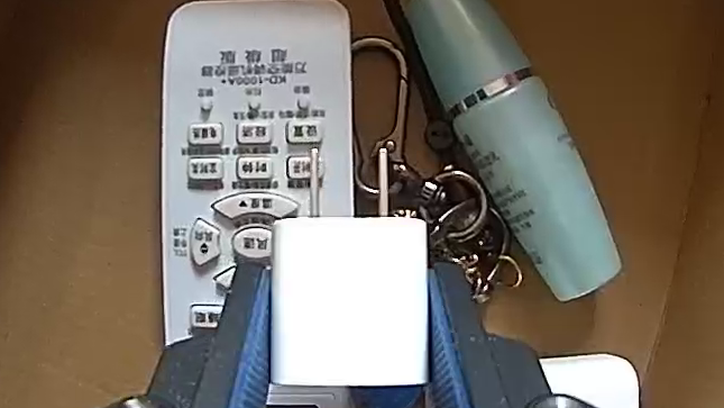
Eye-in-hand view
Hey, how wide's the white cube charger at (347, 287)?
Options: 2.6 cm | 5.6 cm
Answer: 2.6 cm
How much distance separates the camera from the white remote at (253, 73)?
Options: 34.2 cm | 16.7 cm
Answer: 16.7 cm
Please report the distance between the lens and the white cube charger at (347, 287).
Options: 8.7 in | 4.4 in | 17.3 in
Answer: 4.4 in
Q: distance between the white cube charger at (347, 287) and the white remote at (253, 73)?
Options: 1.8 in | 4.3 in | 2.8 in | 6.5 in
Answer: 2.8 in
